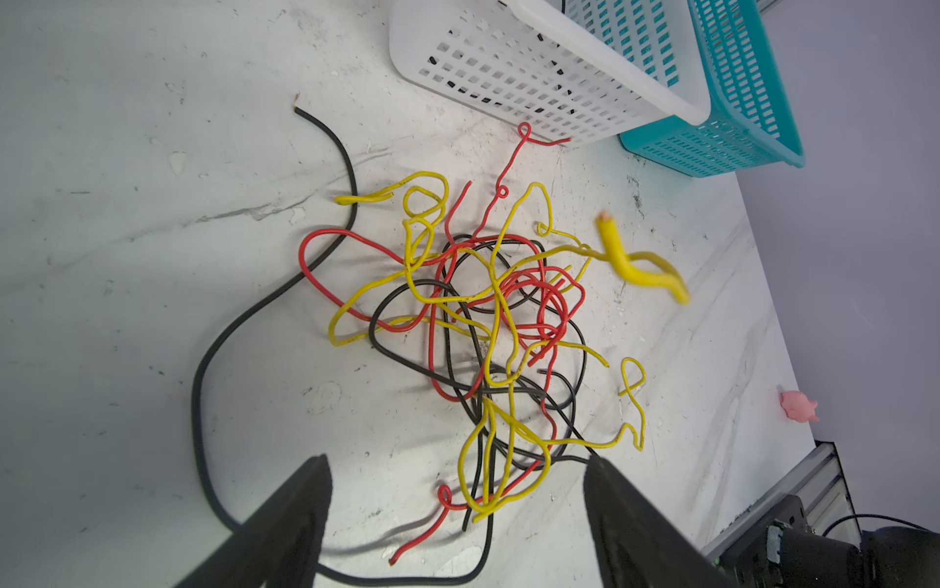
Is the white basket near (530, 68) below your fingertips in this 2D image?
no
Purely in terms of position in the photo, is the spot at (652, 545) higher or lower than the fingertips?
lower
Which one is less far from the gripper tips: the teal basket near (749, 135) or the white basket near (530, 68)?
the white basket
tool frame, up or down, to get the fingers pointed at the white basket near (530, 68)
up
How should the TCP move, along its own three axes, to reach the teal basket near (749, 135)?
right: 277 mm, then up: 69 mm, then forward: 275 mm
